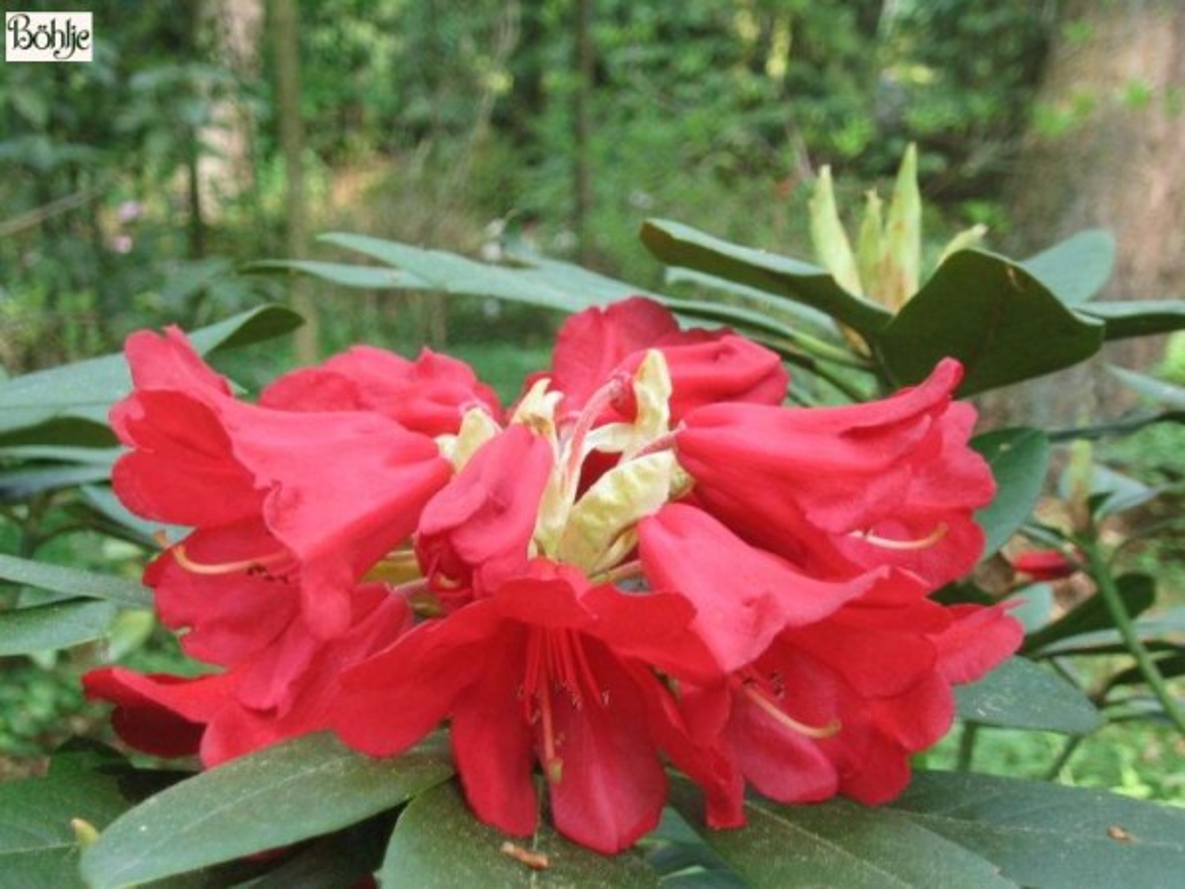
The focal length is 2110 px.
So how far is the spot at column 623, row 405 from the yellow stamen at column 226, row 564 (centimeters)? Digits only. 7.4
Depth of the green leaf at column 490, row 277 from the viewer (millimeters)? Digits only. 470
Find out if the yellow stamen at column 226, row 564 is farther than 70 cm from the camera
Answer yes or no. no
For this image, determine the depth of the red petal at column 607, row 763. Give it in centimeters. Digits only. 35.0
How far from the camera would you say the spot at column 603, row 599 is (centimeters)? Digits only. 31.7
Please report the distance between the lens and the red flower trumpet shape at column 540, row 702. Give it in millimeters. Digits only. 354
